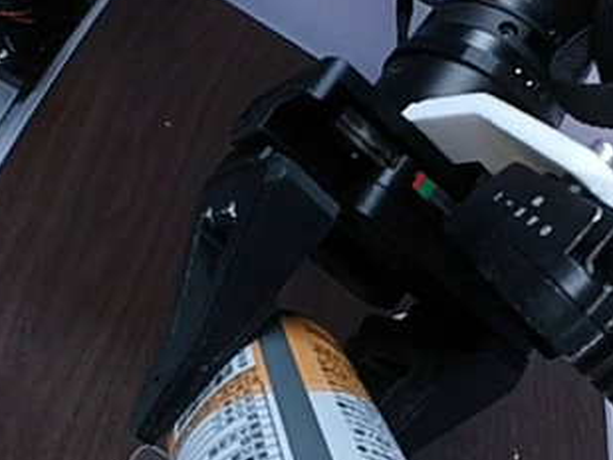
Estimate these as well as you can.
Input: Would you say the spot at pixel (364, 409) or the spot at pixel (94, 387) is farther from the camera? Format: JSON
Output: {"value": "spot at pixel (94, 387)"}
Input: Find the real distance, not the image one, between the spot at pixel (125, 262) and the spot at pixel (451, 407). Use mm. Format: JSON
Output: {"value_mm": 346}
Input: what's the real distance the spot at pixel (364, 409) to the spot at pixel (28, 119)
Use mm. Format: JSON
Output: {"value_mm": 426}
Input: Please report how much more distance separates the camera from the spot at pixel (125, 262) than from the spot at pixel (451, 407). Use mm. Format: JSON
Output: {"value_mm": 301}
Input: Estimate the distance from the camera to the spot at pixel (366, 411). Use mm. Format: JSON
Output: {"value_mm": 137}
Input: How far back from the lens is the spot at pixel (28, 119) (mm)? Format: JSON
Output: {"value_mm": 479}
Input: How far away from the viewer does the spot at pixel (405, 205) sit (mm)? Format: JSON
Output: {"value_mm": 160}
